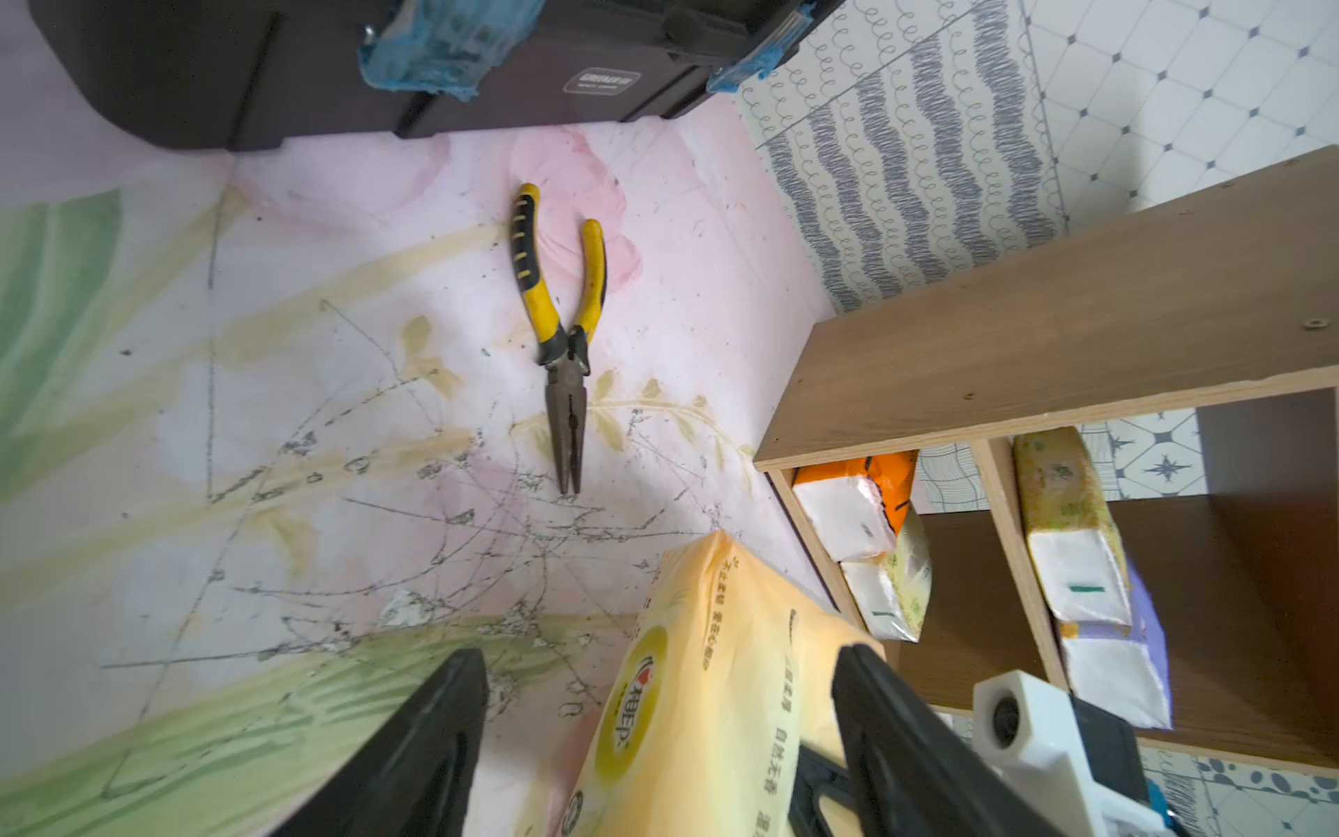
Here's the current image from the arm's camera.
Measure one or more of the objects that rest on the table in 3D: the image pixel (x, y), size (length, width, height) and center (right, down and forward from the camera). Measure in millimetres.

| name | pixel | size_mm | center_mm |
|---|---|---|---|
| yellow black pliers | [564, 355] | [154, 41, 16] | [-62, -42, 267] |

